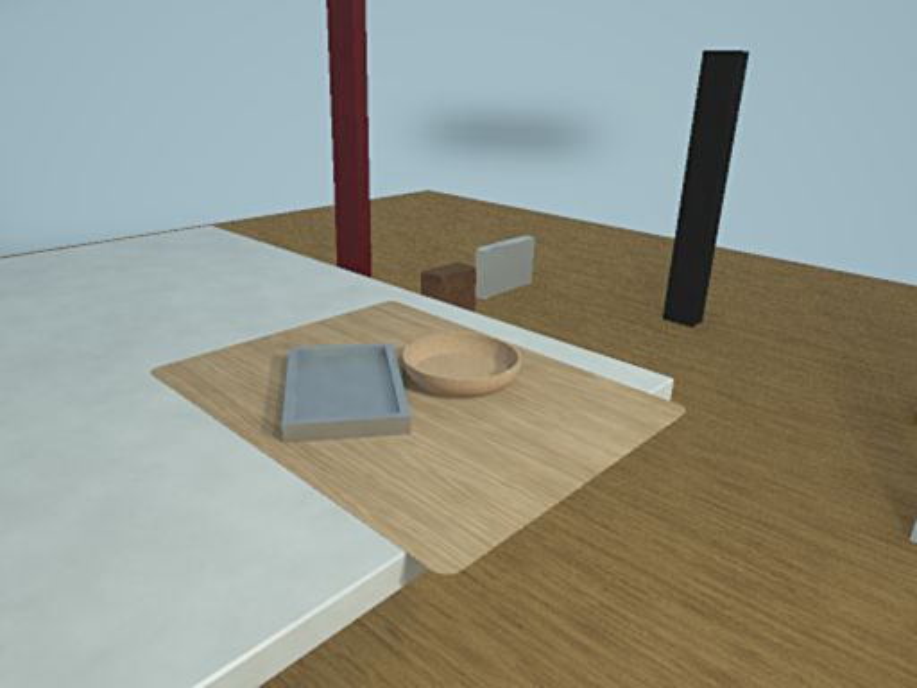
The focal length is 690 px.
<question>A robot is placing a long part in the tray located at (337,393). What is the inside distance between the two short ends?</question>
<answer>15.3 cm</answer>
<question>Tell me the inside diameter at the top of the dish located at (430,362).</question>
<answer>11.6 cm</answer>
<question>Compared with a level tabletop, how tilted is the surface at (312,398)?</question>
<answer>0°</answer>
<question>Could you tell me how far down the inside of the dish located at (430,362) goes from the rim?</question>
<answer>2.0 cm</answer>
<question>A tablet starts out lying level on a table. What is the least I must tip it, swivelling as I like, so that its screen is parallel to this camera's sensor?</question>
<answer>68°</answer>
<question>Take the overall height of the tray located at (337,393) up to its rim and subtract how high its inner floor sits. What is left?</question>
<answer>0.9 cm</answer>
